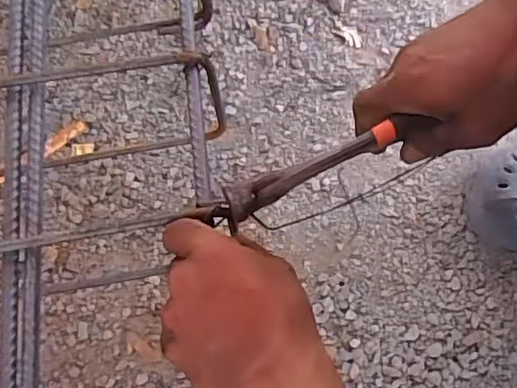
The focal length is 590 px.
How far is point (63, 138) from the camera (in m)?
0.594
